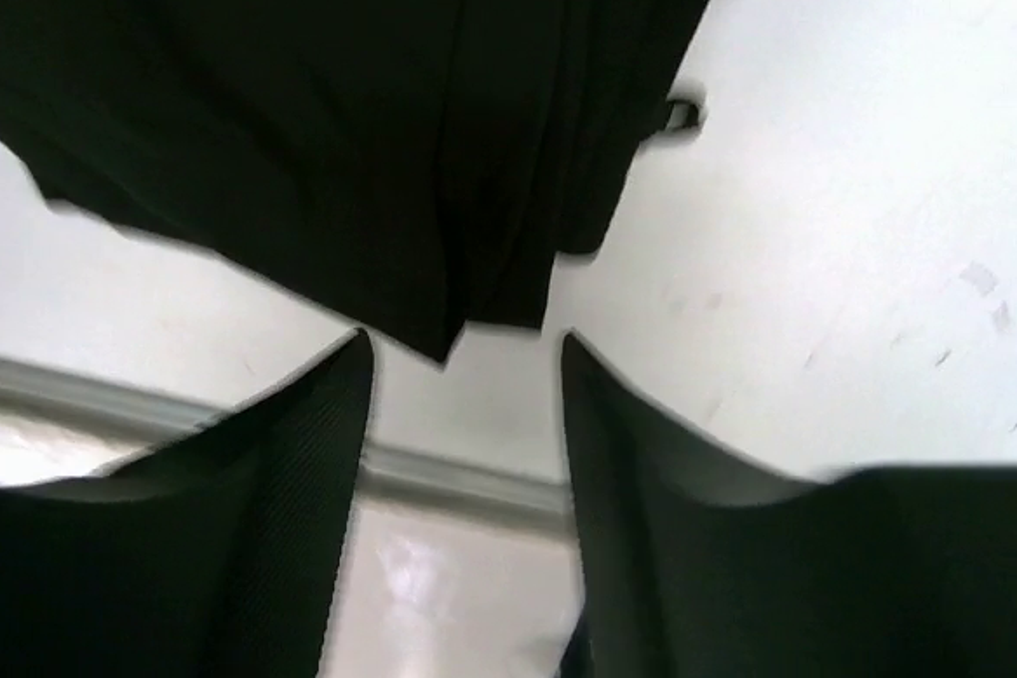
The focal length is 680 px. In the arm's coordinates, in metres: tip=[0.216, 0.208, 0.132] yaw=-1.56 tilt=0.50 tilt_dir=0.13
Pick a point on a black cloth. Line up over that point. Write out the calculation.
Black cloth: pixel (363, 68)
Going straight down, the gripper lands at: (498, 195)
Error right in the image ≈ -0.045 m
Error up in the image ≈ 0.047 m
Image right, in the arm's axes = (cos(yaw), sin(yaw)) = (cos(-1.56), sin(-1.56)) = (0.011, -1.000)
Image up, in the arm's axes = (-sin(yaw), cos(yaw)) = (1.000, 0.011)
Move = error right × image right + error up × image up = -0.045 × (0.011, -1.000) + 0.047 × (1.000, 0.011) = (0.047, 0.046) m
New position = tip + move = (0.216, 0.208) + (0.047, 0.046) = (0.263, 0.254) m
Length of the move = √(0.047² + 0.046²) = 0.066 m
Lined up to begin with (within 0.02 m)? 0.066 ≥ 0.02, so no
